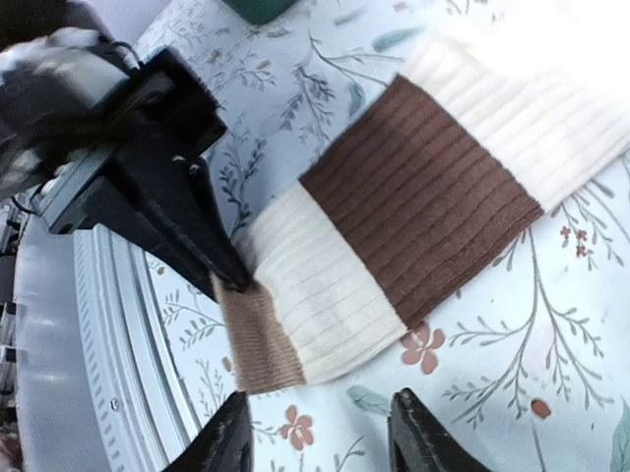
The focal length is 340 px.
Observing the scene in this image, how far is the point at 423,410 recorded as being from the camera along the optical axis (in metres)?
0.076

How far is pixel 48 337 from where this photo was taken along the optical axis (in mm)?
320

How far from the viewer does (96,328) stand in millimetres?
237

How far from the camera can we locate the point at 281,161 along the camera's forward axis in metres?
0.173

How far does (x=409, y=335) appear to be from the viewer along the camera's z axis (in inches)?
4.42

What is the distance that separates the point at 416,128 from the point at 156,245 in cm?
11.8

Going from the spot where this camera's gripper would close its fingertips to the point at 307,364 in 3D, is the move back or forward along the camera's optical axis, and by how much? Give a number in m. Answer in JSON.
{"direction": "forward", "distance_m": 0.030}

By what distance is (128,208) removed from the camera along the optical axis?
122 mm

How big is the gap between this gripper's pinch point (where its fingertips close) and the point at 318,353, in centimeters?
2.9

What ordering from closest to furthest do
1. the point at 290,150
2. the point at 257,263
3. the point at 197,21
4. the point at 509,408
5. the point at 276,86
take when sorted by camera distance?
the point at 509,408 → the point at 257,263 → the point at 290,150 → the point at 276,86 → the point at 197,21

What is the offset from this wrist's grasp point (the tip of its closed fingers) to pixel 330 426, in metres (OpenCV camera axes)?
(0.004, 0.023, 0.023)

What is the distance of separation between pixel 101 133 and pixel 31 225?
2.501ft

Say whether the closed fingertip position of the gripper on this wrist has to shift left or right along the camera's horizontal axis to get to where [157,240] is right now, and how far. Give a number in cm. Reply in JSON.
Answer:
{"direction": "left", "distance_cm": 6.8}

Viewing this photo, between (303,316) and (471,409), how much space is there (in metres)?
0.071

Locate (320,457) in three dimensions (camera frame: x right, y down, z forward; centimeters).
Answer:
(0.2, 8.9, 11.3)

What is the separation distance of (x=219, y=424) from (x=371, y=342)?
0.061 m

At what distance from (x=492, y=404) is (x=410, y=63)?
5.77 inches

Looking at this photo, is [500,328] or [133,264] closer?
[500,328]

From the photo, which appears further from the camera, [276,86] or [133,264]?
[133,264]

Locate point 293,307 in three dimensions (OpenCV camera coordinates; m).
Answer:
(-0.009, 0.029, 0.131)

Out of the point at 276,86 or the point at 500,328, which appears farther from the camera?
the point at 276,86

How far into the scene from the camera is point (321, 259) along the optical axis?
0.133 m

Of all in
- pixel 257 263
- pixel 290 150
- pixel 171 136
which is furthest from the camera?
pixel 290 150

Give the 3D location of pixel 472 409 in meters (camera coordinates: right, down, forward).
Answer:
(0.051, 0.058, 0.092)

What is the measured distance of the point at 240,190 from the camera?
18.4 centimetres

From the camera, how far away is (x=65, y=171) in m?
0.116

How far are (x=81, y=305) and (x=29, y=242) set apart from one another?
1.654ft
